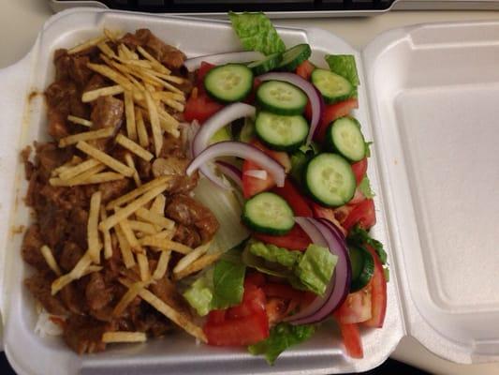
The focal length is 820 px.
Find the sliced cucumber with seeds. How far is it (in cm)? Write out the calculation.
Location: (330, 180)
Endpoints: (315, 157), (344, 203)
Size in the image = sqrt((344 - 315)^2 + (203 - 157)^2) = 54 px
Actual size: about 3.5 cm
Distance from the camera = focal length * actual size / size in the image = 820 * 3.5 / 54 = 53.1 cm
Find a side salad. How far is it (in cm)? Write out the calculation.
Location: (286, 196)
Endpoints: (261, 13), (303, 339)
Size in the image = sqrt((303 - 261)^2 + (339 - 13)^2) = 329 px
Actual size: about 20.7 cm
Distance from the camera = focal length * actual size / size in the image = 820 * 20.7 / 329 = 51.6 cm
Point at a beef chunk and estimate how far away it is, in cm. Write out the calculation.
Location: (193, 216)
Endpoints: (169, 202), (215, 231)
Size in the image = sqrt((215 - 169)^2 + (231 - 202)^2) = 54 px
Actual size: about 3.3 cm
Distance from the camera = focal length * actual size / size in the image = 820 * 3.3 / 54 = 50.1 cm
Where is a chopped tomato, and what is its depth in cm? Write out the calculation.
Location: (377, 292)
Endpoints: (371, 247), (377, 327)
Size in the image = sqrt((377 - 371)^2 + (327 - 247)^2) = 80 px
Actual size: about 5.0 cm
Distance from the camera = focal length * actual size / size in the image = 820 * 5.0 / 80 = 51.2 cm
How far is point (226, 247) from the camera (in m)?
0.511
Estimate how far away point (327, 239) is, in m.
0.491
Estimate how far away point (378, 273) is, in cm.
51.0
